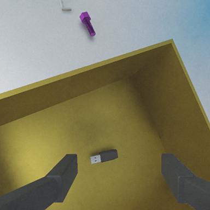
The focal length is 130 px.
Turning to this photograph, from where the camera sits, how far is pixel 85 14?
17.7 centimetres

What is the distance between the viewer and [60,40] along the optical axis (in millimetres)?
178

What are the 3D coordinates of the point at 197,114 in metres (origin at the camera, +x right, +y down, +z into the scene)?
(0.083, 0.008, 0.112)

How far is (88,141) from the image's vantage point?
167 mm

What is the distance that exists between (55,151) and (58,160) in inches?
0.45

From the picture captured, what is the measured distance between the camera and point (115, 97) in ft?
0.59

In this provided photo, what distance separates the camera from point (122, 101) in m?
0.18

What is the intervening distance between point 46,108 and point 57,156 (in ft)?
0.19

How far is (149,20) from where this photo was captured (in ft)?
0.70

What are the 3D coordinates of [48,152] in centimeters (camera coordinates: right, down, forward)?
(-6.5, 5.5, 15.6)

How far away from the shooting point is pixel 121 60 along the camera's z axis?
100 mm

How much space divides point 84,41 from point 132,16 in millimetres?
94

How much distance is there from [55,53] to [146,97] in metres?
0.13

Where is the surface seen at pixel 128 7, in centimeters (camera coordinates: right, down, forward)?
(3.7, -15.5, 20.7)

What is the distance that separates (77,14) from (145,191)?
262mm

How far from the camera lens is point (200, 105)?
10.8 cm

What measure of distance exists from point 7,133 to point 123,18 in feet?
0.72

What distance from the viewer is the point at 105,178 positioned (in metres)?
0.17
